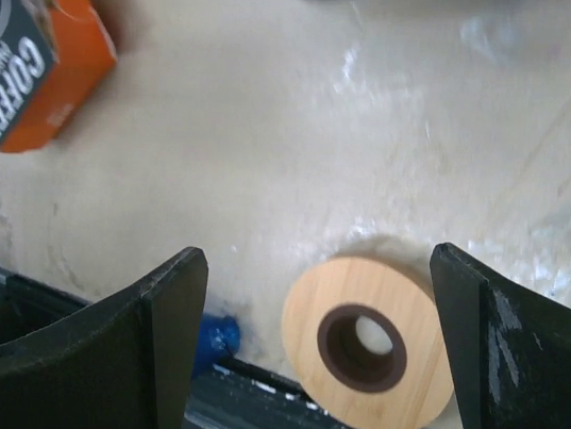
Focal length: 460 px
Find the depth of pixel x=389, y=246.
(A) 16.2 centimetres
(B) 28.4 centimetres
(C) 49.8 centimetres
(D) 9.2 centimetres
(B) 28.4 centimetres
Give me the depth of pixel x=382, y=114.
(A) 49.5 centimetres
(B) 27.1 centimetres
(B) 27.1 centimetres
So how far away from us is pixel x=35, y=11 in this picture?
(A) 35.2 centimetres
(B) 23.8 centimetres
(A) 35.2 centimetres
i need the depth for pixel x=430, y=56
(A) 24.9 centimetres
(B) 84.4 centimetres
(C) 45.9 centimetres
(A) 24.9 centimetres
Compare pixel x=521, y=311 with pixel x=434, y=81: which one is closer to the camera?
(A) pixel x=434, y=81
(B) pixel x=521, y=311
(B) pixel x=521, y=311
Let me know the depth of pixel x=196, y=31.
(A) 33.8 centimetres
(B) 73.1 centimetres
(A) 33.8 centimetres
